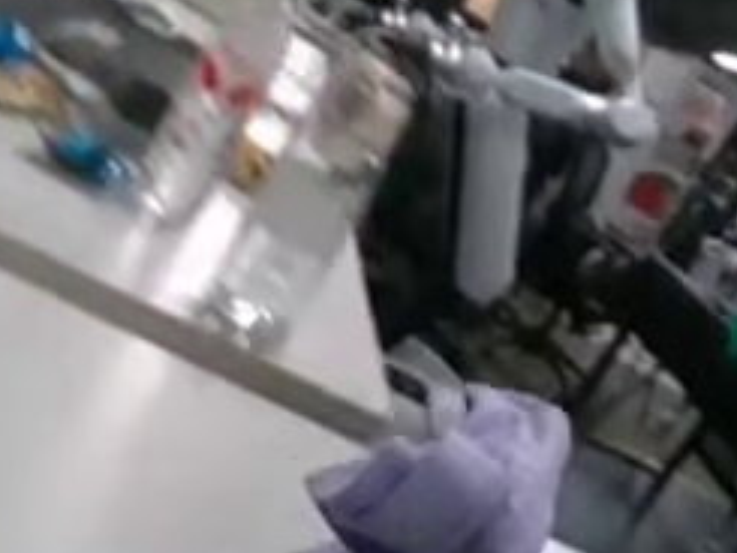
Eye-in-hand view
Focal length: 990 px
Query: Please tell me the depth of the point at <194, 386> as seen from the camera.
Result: about 23.5 inches
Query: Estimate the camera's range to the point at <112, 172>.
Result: about 33.3 inches
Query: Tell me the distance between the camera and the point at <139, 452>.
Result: about 19.9 inches
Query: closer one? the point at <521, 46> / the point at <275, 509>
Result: the point at <275, 509>
